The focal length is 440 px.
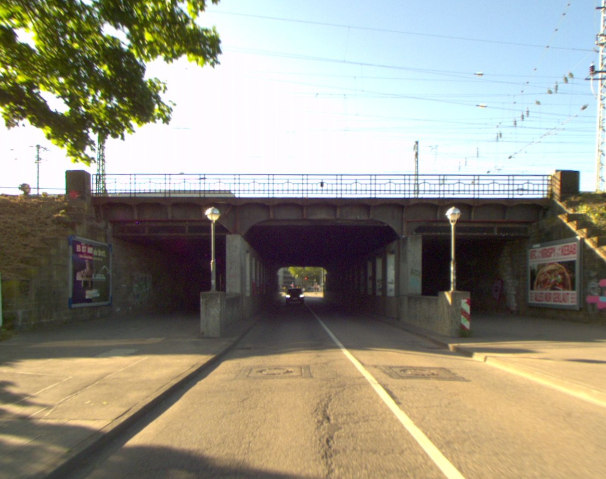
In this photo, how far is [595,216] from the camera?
18.3m

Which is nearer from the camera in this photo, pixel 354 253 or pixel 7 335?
pixel 7 335

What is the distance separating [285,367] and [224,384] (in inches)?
71.2

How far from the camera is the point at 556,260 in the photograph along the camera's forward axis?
18887 mm

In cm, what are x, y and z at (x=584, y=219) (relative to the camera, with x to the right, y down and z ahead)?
(1151, -73, 1844)

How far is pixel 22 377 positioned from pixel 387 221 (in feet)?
54.5

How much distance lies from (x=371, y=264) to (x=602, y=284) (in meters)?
14.8

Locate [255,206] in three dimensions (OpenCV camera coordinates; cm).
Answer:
(-228, -144, 2099)

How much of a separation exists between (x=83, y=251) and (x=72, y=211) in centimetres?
205

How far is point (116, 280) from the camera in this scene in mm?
21142

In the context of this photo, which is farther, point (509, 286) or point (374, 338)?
point (509, 286)

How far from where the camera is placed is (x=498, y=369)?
9122mm

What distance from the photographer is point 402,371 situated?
8.75 metres

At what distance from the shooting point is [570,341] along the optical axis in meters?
12.8

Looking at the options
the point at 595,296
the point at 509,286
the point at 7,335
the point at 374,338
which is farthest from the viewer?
the point at 509,286

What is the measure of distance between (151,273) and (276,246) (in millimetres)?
8965

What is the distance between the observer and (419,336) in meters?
15.2

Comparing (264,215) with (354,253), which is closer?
(264,215)

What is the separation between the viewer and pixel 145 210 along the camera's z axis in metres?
20.9

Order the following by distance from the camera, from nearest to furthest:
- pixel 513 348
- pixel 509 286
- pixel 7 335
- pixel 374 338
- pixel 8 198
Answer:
pixel 513 348, pixel 7 335, pixel 374 338, pixel 8 198, pixel 509 286

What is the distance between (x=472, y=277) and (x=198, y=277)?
2275 cm

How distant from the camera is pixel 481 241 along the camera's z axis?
23.0 meters

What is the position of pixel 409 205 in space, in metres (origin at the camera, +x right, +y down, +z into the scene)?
(4.89, -1.49, 20.66)
